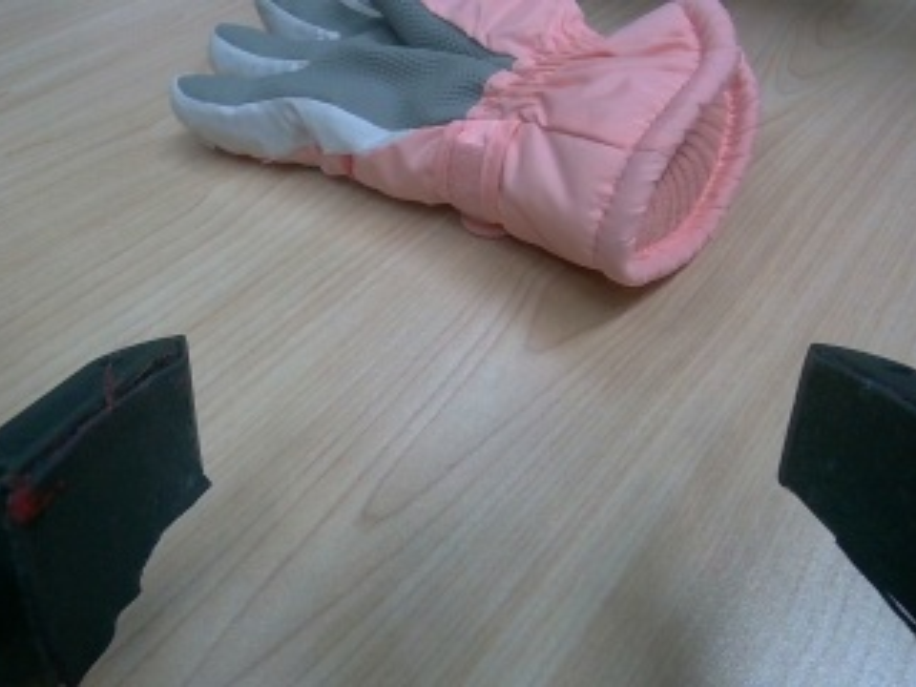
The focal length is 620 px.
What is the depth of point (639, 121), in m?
0.151
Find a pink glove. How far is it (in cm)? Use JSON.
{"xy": [528, 121], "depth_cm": 16.6}
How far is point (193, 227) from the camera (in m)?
0.205
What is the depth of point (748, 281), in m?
0.168
